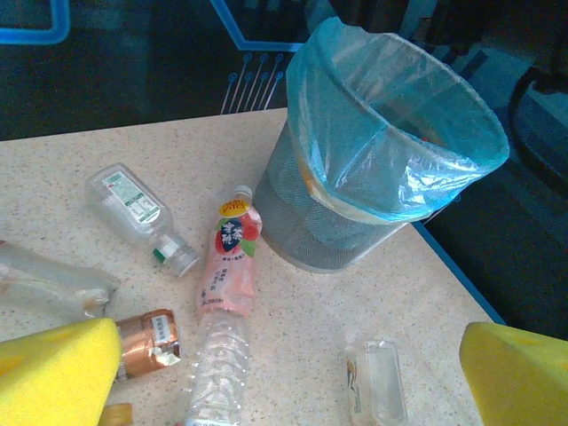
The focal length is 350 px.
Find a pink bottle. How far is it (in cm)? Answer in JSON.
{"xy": [229, 262], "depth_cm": 42.9}
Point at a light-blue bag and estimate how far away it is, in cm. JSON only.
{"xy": [399, 75], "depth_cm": 50.8}
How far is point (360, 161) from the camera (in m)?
0.352
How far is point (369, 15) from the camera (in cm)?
16.2
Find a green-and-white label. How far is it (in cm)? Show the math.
Position in the image: (133, 205)
Endpoints: (110, 176), (153, 219)
Size in the image = √((153 − 110)² + (219 − 176)²) = 61 px
Real size ≈ 7.6 cm
Depth = focal length × real size / size in the image = 350 × 7.6 / 61 = 43.6 cm
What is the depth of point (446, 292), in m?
0.639
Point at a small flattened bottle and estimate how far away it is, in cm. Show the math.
Position in the image: (377, 386)
Endpoints: (348, 386), (400, 381)
Size in the image = √((400 − 348)² + (386 − 381)²) = 52 px
Real size ≈ 6.4 cm
Depth = focal length × real size / size in the image = 350 × 6.4 / 52 = 43.1 cm
